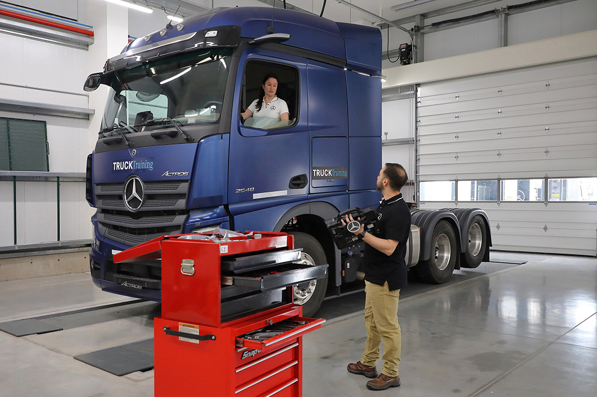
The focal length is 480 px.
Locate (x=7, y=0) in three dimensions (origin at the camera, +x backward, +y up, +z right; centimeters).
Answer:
(-863, 358, -527)

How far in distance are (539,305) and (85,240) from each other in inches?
304

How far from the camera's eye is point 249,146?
4594mm

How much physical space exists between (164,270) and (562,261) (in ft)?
33.8

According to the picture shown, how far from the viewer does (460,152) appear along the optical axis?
13.2 m

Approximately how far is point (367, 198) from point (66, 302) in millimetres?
4137

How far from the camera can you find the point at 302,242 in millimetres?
5078

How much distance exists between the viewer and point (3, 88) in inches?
332

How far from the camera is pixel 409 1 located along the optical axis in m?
13.5

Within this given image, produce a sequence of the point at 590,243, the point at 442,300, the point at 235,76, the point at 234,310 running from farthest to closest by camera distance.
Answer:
the point at 590,243, the point at 442,300, the point at 235,76, the point at 234,310

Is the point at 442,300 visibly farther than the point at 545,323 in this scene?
Yes

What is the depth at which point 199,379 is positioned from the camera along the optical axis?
2.36 m

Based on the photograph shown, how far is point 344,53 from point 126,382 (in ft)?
13.6

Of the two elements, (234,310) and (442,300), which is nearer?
(234,310)

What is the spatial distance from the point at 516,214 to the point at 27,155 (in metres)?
11.0

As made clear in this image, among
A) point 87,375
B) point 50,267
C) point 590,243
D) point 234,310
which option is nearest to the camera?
point 234,310

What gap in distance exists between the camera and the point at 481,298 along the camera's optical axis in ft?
21.6

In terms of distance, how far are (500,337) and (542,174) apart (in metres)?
8.22

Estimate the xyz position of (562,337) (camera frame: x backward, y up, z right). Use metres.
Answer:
(-4.77, -1.38, 2.64)

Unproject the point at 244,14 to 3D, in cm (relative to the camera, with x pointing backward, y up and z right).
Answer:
(-466, 179, -53)

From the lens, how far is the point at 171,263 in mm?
2469

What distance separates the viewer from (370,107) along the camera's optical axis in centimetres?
591

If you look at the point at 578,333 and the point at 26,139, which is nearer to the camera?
the point at 578,333
